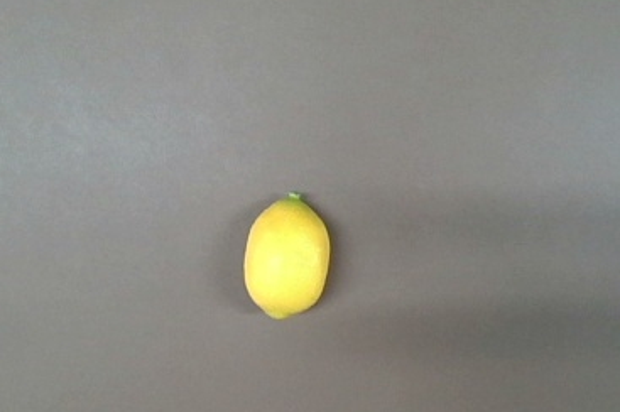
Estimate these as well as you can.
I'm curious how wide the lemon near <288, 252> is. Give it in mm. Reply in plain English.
For the lemon near <288, 252>, the width is 60 mm.
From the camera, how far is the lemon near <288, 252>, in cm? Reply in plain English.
From where the picture was taken, the lemon near <288, 252> is about 46.4 cm away.
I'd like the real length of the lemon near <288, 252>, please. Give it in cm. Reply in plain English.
In the real world, the longest dimension of the lemon near <288, 252> is about 8.7 cm.
